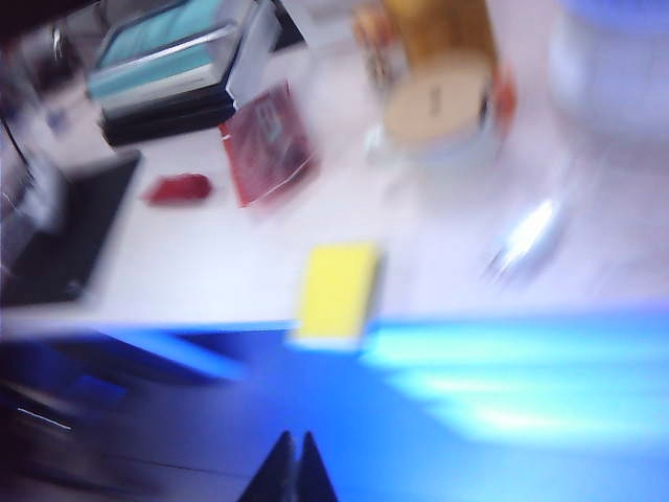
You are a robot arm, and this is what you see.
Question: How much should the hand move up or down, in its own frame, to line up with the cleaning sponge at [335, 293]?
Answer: 182 millimeters down

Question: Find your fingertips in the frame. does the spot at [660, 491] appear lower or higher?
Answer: lower

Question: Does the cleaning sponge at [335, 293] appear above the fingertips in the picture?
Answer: yes

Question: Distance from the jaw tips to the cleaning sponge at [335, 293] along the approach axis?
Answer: about 290 millimeters

